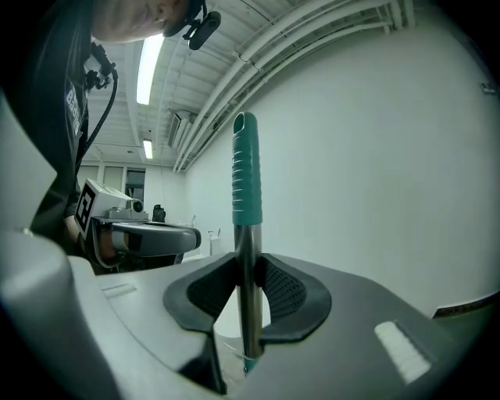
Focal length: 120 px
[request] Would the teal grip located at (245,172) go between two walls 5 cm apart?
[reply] yes
